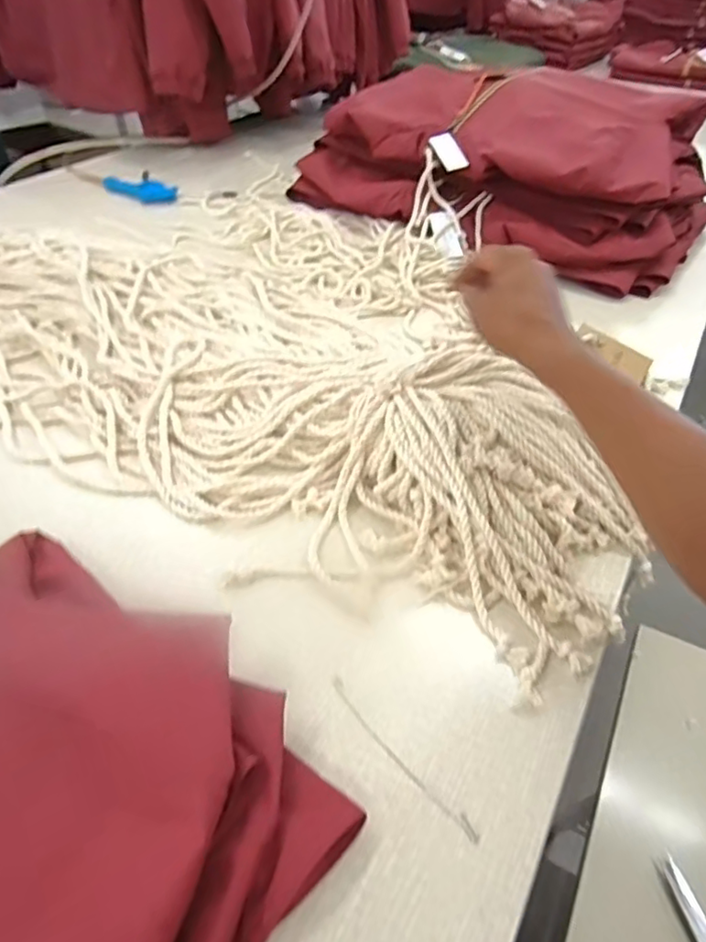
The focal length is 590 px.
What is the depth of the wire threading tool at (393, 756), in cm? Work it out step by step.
Edges: (332, 683), (479, 843)
True size parallel to the image plane: about 13.7 cm
Size in pixels = sqrt((479 - 332)^2 + (843 - 683)^2) = 217 px
Distance = focal length * true size / size in pixels = 590 * 13.7 / 217 = 37.2 cm
